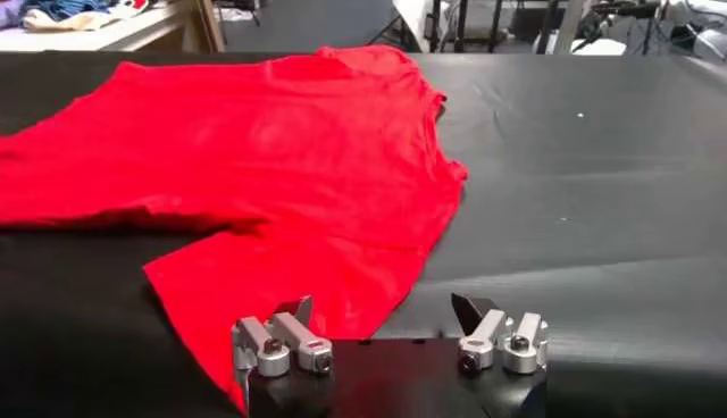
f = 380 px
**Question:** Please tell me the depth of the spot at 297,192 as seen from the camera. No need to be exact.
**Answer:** approximately 34 cm

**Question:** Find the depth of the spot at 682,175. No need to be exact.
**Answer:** approximately 37 cm

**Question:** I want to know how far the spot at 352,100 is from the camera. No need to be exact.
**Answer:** approximately 47 cm

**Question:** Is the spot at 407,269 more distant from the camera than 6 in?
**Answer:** yes

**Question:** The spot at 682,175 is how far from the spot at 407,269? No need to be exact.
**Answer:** approximately 31 cm

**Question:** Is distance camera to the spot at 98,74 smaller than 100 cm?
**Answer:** yes

